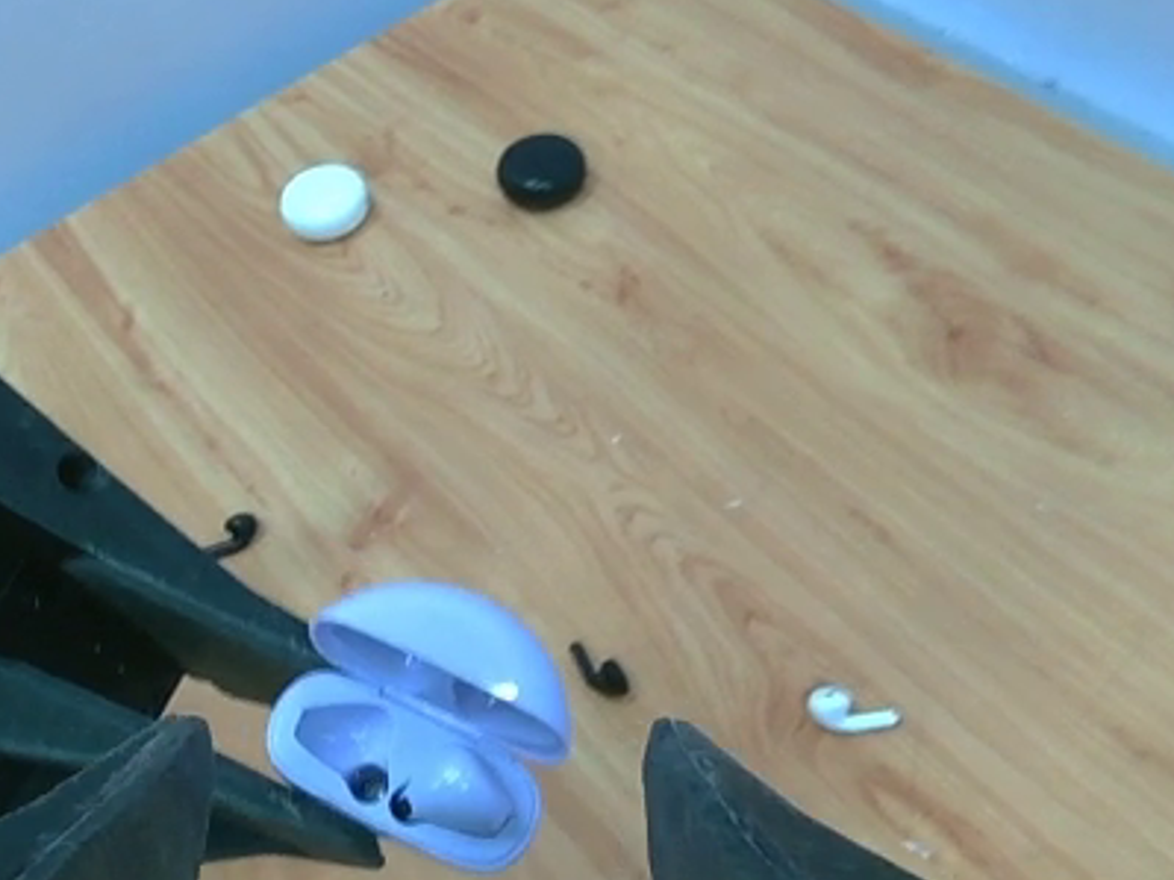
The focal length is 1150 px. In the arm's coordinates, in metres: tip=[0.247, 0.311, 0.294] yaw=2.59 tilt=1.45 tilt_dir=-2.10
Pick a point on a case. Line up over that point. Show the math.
Case: pixel (416, 740)
Where the gripper would land: (477, 876)
Error right in the picture ≈ -0.008 m
Error up in the picture ≈ 0.021 m
Picture right, in the arm's axes = (cos(yaw), sin(yaw)) = (cos(2.59), sin(2.59)) = (-0.852, 0.524)
Picture up, in the arm's axes = (-sin(yaw), cos(yaw)) = (-0.524, -0.852)
Move = error right × picture right + error up × picture up = -0.008 × (-0.852, 0.524) + 0.021 × (-0.524, -0.852) = (-0.004, -0.022) m
New position = tip + move = (0.247, 0.311) + (-0.004, -0.022) = (0.243, 0.289) m
Length of the move = √((-0.004)² + (-0.022)²) = 0.022 m
Lined up to begin with (within 0.02 m)? 0.022 ≥ 0.02, so no
